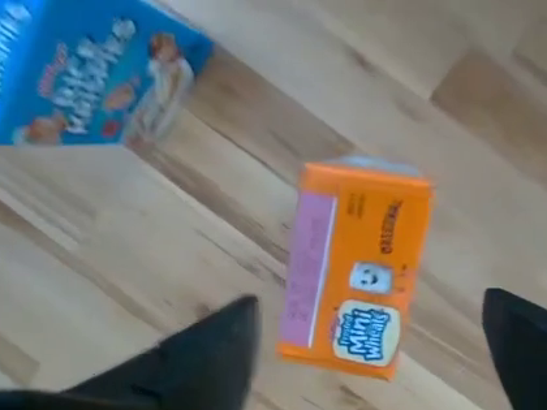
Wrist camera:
Which way is the blue cereal box located at <51, 72> from the gripper, left or right?

Should be left.

If the end effector wanted to touch the orange box located at <364, 214>, how should it shift along each of its own axes, in inches?

0.0 inches to the left, 0.6 inches up and 1.3 inches forward, gripper frame.

After a 2 inches push forward along its pointing axis, is the end effector still shy of the blue cereal box located at <51, 72>? (Y/N)

Y

Looking at the wrist feed, should the fingers be moved up or down to point at the blue cereal box located at <51, 72>?

Looks like up.

